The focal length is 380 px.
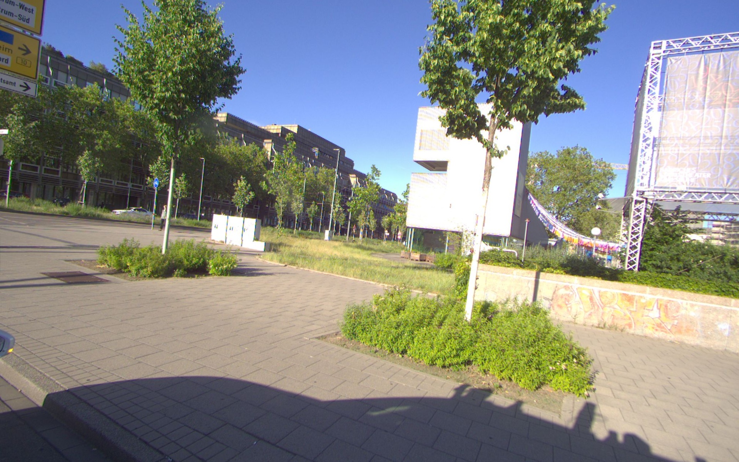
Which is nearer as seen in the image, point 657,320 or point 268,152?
point 657,320

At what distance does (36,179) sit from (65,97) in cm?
1460

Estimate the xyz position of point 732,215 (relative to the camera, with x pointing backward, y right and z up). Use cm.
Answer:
(-1558, 1481, 103)

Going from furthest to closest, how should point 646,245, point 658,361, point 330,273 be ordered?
point 646,245 > point 330,273 > point 658,361

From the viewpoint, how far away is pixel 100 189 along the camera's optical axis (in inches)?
2405

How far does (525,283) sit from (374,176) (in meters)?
30.6

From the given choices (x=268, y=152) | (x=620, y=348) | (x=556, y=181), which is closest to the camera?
(x=620, y=348)

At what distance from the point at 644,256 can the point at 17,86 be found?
64.6ft

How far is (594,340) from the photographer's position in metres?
6.48

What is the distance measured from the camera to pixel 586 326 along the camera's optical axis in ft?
25.5

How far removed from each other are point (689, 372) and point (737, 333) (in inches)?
98.4

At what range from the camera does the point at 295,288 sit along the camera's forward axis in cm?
803

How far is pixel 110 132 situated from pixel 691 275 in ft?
204

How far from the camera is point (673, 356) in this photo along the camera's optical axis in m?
6.02

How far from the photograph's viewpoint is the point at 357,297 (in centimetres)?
802

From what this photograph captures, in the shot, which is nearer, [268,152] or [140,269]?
[140,269]

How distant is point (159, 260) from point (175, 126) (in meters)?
3.10

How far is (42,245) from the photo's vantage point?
1085 cm

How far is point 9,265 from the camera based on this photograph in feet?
24.4

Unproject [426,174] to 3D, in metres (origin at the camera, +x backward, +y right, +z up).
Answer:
(-35.27, 5.12, 5.95)

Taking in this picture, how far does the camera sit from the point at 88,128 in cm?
4977

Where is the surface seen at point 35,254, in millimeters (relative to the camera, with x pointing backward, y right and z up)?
(-8962, -7932, -293)

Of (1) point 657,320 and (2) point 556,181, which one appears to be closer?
(1) point 657,320
